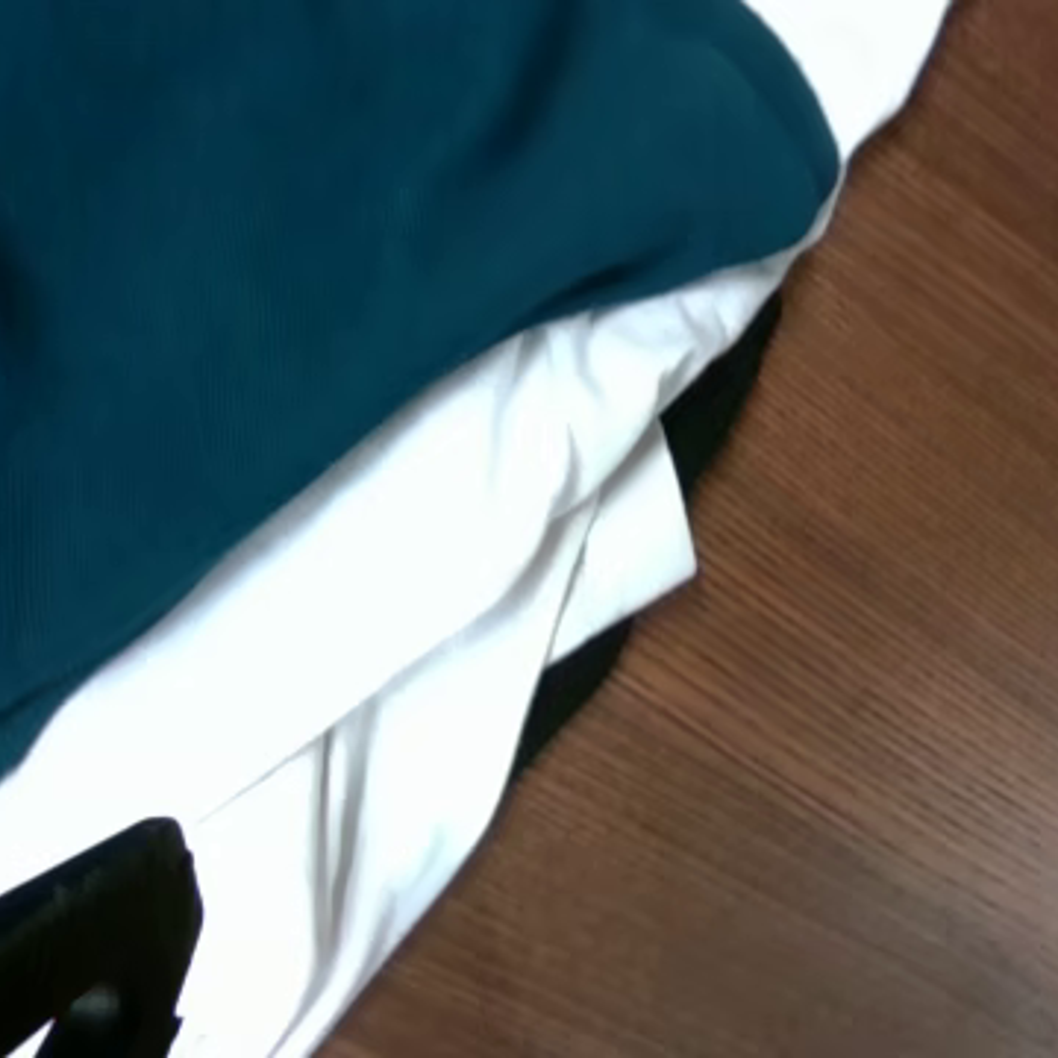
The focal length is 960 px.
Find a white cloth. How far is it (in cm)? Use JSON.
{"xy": [315, 706], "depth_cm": 16.7}
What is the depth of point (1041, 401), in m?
0.225
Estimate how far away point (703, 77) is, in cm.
17.9
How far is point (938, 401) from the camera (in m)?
0.219
